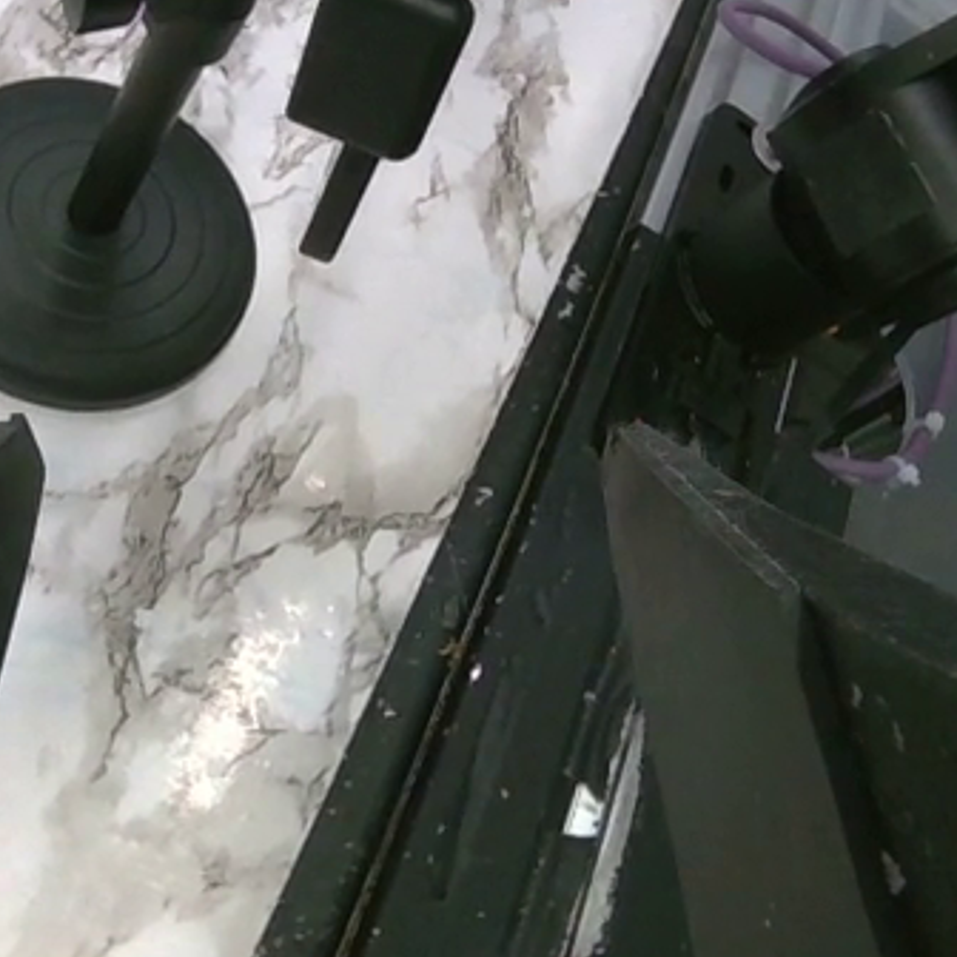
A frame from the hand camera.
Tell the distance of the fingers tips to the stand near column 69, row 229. About 208 mm straight-line.
